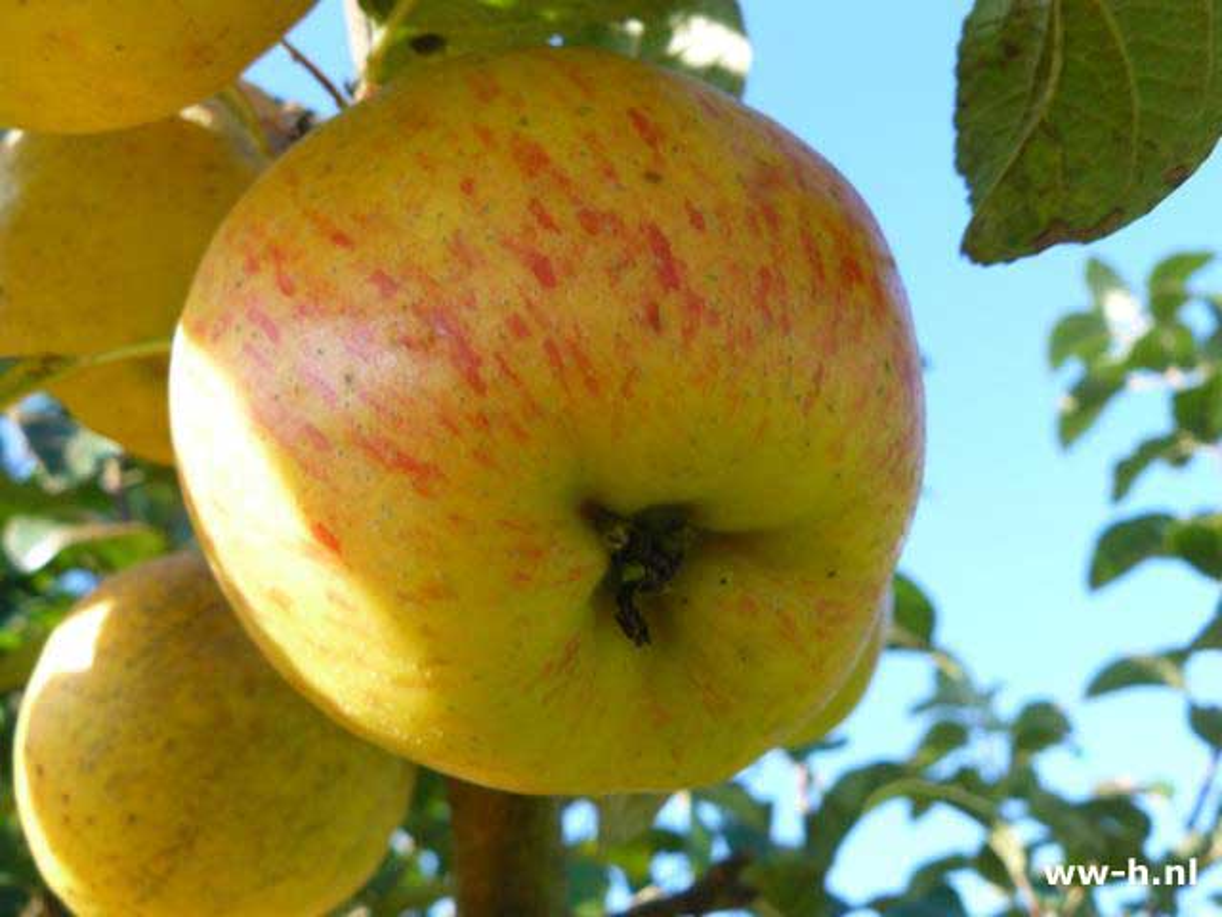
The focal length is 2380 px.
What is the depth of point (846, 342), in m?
0.241
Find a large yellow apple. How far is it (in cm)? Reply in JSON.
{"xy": [554, 423], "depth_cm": 23.3}
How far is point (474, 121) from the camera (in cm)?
24.6
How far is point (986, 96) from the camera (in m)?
0.262
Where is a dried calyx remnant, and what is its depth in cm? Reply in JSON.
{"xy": [640, 558], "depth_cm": 25.0}
